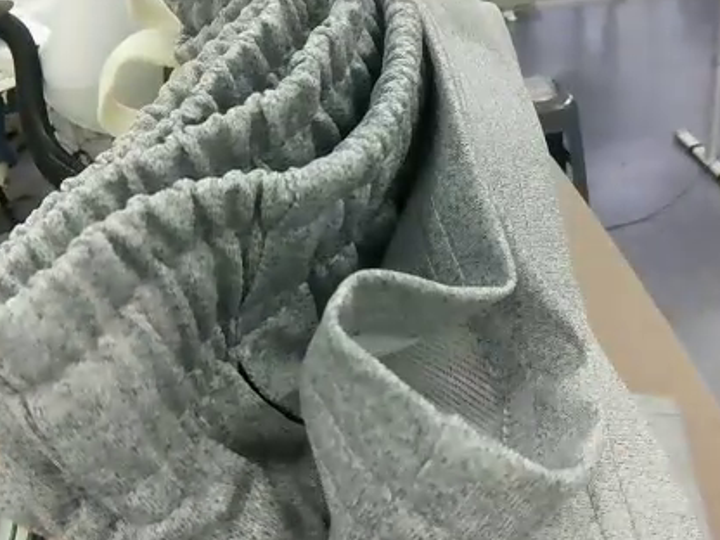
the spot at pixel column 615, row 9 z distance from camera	3.72 meters
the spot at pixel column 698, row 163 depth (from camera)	2.21 meters
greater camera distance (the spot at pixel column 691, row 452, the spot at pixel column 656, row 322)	the spot at pixel column 656, row 322
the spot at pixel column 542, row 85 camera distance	1.99 meters
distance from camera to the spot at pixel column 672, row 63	2.96 meters
